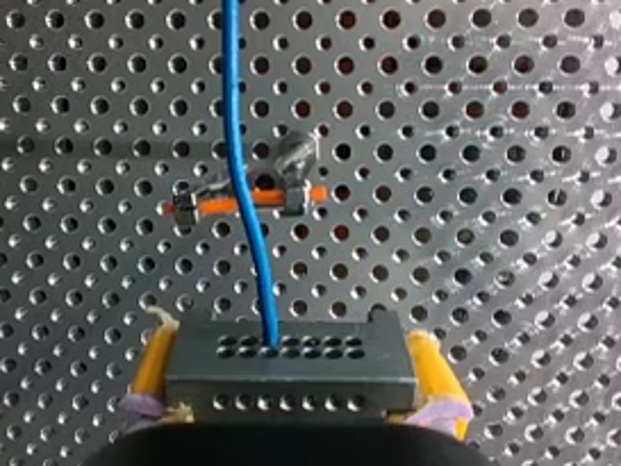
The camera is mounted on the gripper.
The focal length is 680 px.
<question>Please report the distance between the lens and point (515, 228).</question>
<answer>32.4 centimeters</answer>
<question>Please report the distance between the lens and point (185, 89).</question>
<answer>32.5 centimeters</answer>
<question>Please report the distance between the lens and point (3, 462).</question>
<answer>37.5 centimeters</answer>
<question>Please report the distance between the lens and point (221, 160).</question>
<answer>33.0 centimeters</answer>
<question>Please report the distance between the lens and point (410, 305).</question>
<answer>33.6 centimeters</answer>
<question>Please report the distance between the lens and point (144, 130).</question>
<answer>33.1 centimeters</answer>
<question>Straight-line distance, point (144, 130) to point (515, 228)?</question>
<answer>18.2 centimeters</answer>
